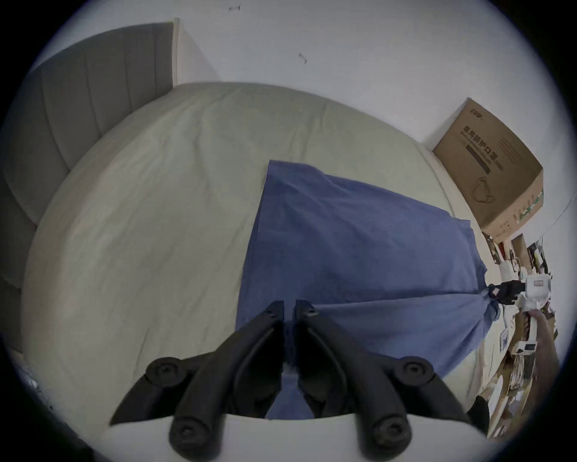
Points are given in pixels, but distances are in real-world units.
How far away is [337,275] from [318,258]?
0.097 ft

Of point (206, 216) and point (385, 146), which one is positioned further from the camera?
point (385, 146)

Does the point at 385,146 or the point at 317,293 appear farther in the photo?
the point at 385,146

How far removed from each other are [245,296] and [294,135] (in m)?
0.320

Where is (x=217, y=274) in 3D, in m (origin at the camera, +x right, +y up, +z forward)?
(-0.069, -0.042, 0.153)

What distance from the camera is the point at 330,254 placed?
19.4cm

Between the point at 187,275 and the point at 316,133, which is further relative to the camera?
the point at 316,133

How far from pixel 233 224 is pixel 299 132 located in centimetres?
27.8

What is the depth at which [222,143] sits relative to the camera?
0.263 m

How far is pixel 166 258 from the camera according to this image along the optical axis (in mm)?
146

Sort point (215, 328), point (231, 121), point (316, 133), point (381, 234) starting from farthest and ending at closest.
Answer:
1. point (316, 133)
2. point (231, 121)
3. point (381, 234)
4. point (215, 328)

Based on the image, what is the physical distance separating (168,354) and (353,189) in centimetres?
32.3

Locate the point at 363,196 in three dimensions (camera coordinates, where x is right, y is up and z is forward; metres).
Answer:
(0.125, 0.058, 0.263)

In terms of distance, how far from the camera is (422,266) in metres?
0.213

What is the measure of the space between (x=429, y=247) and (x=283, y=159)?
30.3 cm

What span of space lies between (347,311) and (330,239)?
8.7cm

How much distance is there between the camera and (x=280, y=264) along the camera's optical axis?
0.580 feet

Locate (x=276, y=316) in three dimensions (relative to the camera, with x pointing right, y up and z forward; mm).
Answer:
(-6, -46, 84)

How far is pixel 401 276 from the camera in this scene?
198 mm

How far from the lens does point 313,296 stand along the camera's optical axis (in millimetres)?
166

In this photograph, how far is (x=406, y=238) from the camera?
23.7 centimetres

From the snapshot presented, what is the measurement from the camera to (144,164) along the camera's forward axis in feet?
0.669

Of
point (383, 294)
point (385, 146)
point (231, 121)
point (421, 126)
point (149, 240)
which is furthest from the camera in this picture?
point (421, 126)
